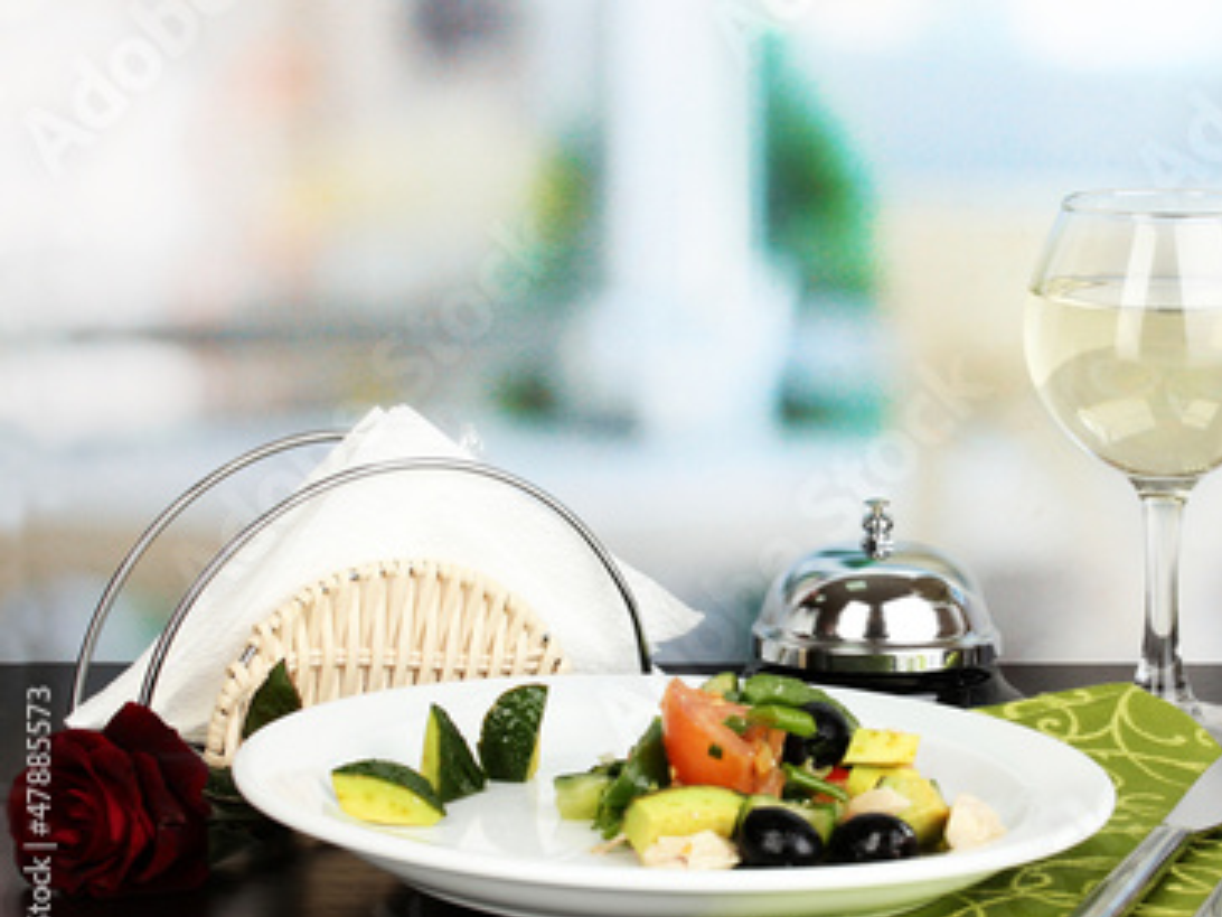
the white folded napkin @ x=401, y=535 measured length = 20.8 cm
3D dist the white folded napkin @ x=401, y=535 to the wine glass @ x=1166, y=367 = 26.5 cm
